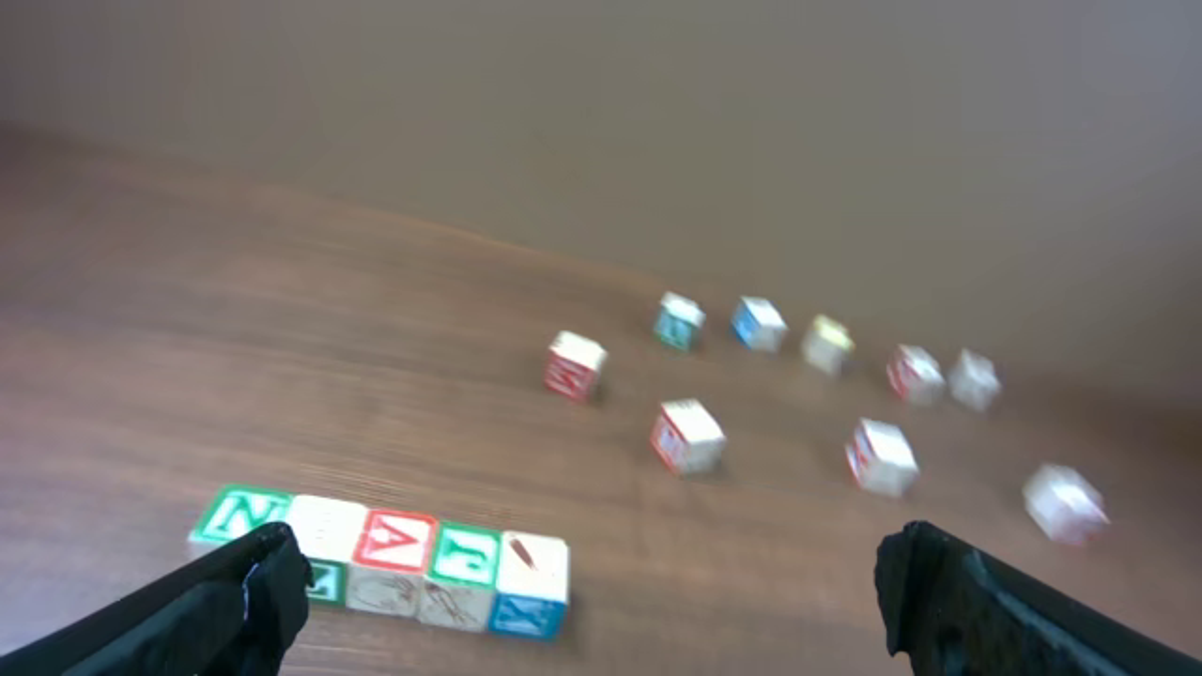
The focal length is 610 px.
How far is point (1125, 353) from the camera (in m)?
0.694
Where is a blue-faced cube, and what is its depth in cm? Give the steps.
Position in the image: (532, 575)
Opposite edges: (526, 635), (539, 536)
Size in the image = √((539 − 526)² + (635 − 536)²) = 100 px
Actual size ≈ 4.1 cm
Distance from the camera = focal length × actual size / size in the image = 610 × 4.1 / 100 = 25.0 cm
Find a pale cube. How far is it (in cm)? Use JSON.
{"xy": [883, 462], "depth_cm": 41.3}
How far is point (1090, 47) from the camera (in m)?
0.526
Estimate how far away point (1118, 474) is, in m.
0.546
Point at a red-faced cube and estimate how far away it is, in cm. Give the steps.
Position in the image: (577, 355)
Opposite edges: (563, 395), (582, 338)
Size in the image = √((582 − 563)² + (395 − 338)²) = 60 px
Actual size ≈ 4.1 cm
Distance from the camera = focal length × actual size / size in the image = 610 × 4.1 / 60 = 41.7 cm
